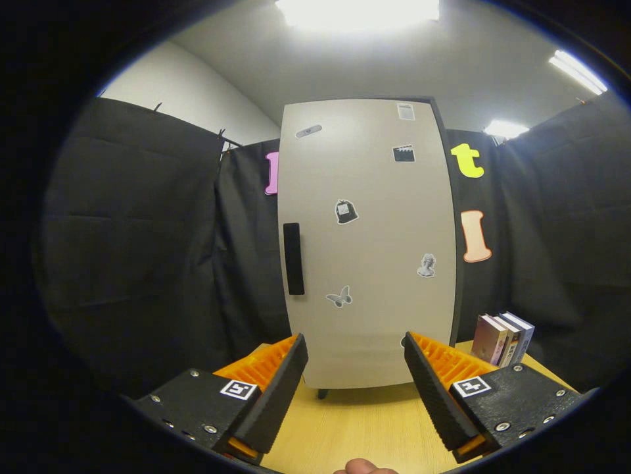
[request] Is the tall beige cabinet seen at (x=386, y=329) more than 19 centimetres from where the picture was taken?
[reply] Yes.
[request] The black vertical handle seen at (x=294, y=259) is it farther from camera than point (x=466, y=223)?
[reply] No.
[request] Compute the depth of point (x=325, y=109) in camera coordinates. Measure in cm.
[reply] Depth: 37.0 centimetres.
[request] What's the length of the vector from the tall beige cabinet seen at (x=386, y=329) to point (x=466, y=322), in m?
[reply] Approximately 0.842 metres.
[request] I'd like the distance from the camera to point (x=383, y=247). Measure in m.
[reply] Point (x=383, y=247) sits about 0.349 metres away.
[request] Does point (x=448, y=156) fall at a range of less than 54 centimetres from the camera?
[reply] Yes.
